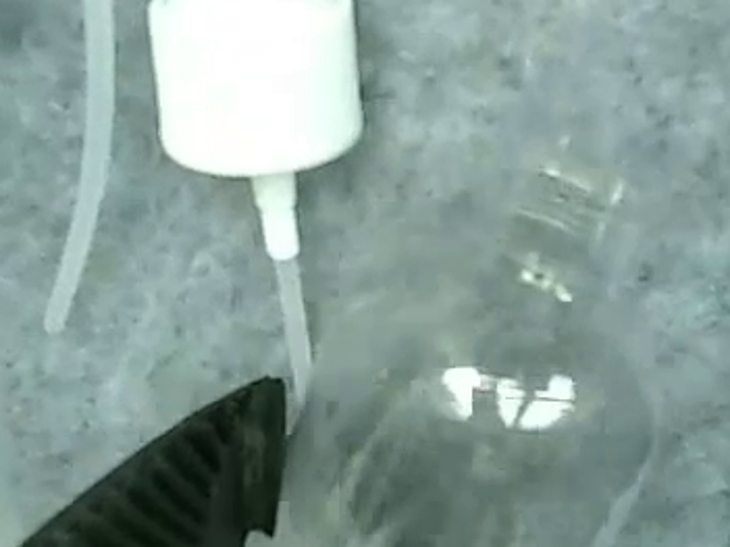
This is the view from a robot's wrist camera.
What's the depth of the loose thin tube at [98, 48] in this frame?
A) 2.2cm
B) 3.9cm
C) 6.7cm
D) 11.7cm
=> D)
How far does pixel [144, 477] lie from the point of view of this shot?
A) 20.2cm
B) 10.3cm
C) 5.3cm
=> B)
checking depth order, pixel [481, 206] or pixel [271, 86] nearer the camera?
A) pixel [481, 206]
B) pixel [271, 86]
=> B)
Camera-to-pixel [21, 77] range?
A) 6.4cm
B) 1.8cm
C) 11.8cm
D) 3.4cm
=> C)
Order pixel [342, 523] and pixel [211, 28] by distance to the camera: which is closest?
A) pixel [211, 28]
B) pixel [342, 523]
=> A)
